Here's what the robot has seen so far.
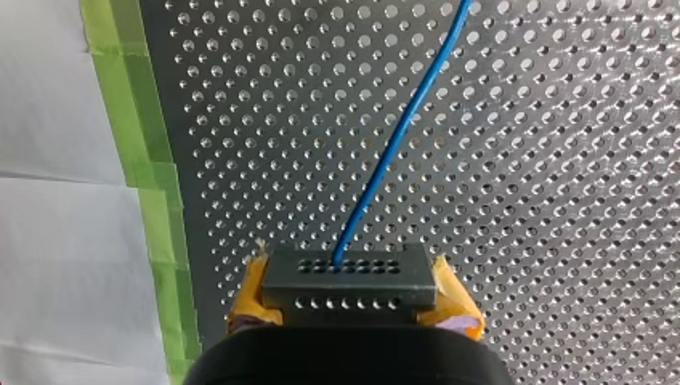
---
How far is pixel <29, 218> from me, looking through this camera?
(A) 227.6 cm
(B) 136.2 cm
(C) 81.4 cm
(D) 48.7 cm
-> (D)
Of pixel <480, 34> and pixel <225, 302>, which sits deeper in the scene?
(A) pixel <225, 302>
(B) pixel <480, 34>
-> (A)
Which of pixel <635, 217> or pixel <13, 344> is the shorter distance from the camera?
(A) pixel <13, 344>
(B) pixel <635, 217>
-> (B)
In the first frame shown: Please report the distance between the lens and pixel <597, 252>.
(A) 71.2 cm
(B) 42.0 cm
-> (B)
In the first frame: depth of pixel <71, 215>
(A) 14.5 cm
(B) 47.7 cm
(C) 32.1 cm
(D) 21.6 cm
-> (B)
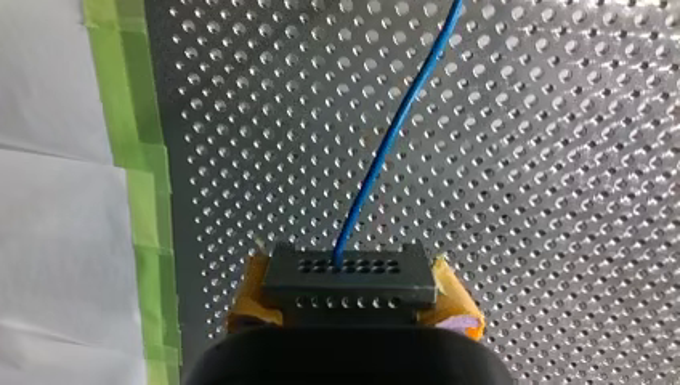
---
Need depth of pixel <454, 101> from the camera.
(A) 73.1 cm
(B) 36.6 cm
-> (B)
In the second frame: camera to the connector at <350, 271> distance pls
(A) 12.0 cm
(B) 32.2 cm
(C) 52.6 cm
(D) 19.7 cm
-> (A)
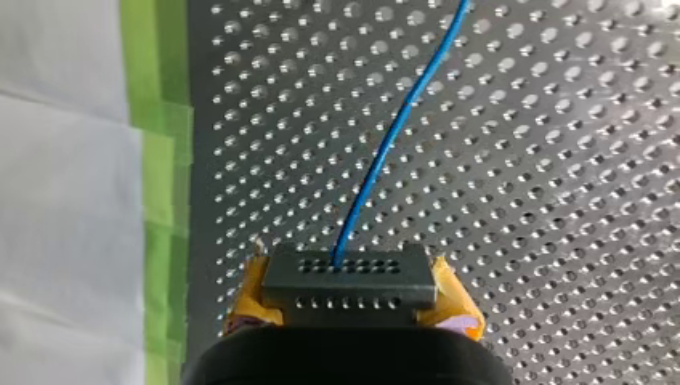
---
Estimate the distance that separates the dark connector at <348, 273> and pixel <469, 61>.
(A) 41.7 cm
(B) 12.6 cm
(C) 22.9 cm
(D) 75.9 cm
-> (C)
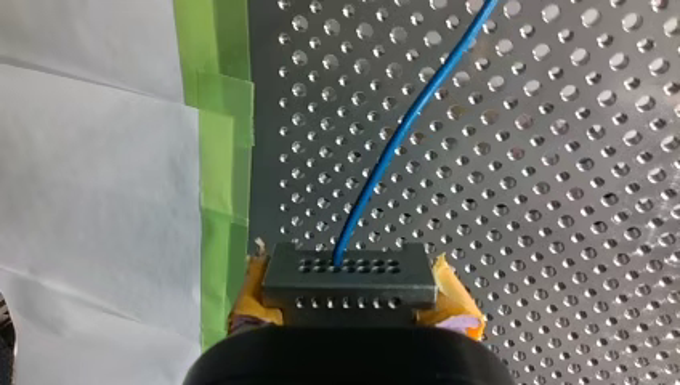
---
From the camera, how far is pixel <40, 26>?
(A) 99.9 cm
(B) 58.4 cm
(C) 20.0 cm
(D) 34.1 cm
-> (D)
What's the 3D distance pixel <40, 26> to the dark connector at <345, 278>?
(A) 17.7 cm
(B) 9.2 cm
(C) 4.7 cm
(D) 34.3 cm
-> (D)
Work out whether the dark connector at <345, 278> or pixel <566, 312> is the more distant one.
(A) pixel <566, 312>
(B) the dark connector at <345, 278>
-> (A)
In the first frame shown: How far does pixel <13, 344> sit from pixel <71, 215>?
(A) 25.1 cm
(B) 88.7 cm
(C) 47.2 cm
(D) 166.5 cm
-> (A)
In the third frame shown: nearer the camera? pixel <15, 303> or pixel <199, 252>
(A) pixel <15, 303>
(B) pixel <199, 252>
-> (B)
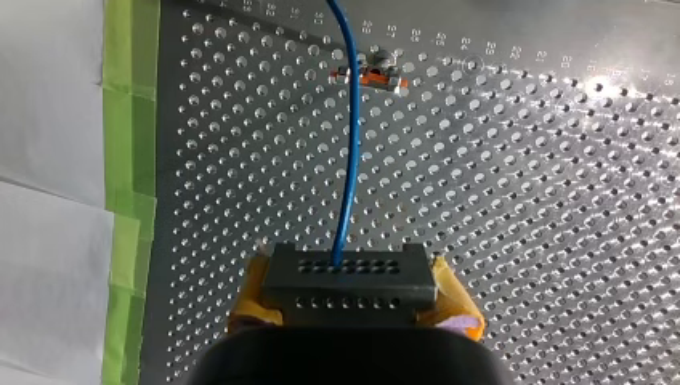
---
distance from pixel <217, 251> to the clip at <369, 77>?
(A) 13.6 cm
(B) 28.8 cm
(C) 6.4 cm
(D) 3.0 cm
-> (B)
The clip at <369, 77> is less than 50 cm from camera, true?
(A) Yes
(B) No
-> (A)
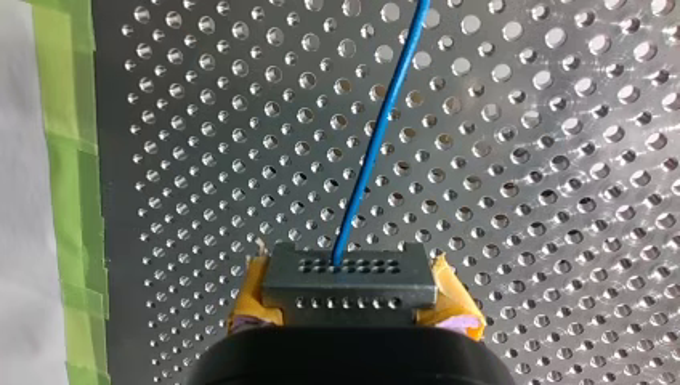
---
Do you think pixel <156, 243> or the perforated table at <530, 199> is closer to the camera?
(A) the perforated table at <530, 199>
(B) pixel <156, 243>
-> (A)
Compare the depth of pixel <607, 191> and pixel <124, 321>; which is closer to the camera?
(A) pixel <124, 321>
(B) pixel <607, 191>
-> (B)
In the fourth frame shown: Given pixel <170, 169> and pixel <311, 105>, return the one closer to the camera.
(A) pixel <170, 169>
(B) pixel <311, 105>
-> (B)
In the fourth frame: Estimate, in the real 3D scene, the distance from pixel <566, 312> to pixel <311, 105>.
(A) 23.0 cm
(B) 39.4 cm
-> (A)
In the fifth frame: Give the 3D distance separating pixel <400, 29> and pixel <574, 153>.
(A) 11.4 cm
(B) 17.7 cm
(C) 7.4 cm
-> (B)
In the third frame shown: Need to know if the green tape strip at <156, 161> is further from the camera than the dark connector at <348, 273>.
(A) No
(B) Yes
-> (B)
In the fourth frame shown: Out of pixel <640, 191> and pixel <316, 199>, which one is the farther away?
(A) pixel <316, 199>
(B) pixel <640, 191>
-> (A)
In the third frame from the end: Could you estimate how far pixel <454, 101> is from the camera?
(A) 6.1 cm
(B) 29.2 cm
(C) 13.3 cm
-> (B)
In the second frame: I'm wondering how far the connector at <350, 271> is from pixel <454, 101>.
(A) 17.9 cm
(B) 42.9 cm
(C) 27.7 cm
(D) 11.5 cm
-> (C)
